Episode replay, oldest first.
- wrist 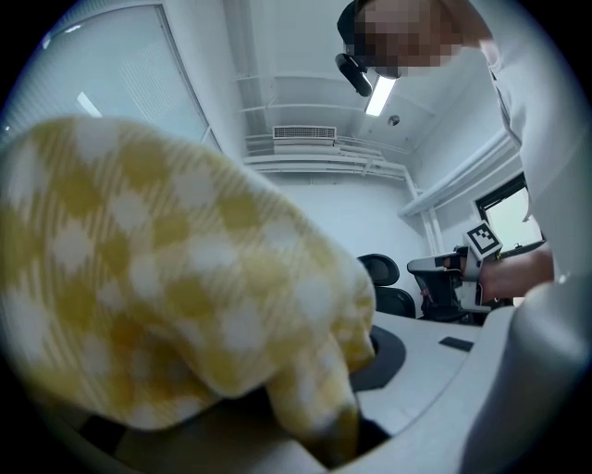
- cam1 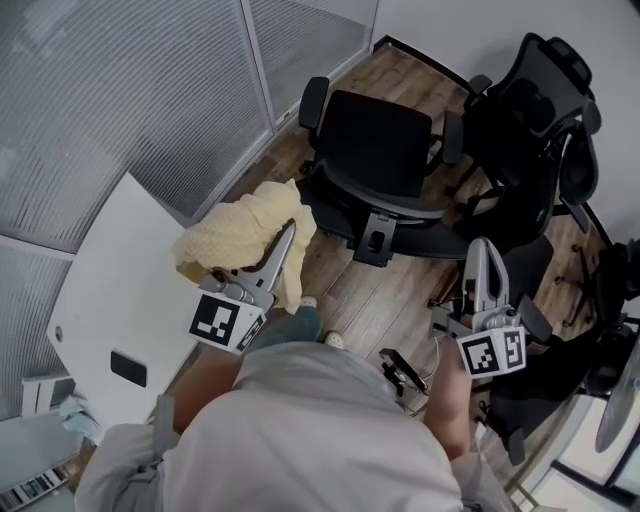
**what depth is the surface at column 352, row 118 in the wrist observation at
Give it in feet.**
6.1

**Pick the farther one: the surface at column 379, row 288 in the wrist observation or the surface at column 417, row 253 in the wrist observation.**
surface at column 417, row 253 in the wrist observation

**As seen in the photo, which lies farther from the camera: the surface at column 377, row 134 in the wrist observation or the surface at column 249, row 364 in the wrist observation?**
surface at column 377, row 134 in the wrist observation

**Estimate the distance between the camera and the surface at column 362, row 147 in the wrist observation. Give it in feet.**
6.8

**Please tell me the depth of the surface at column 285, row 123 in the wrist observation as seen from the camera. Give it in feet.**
6.6

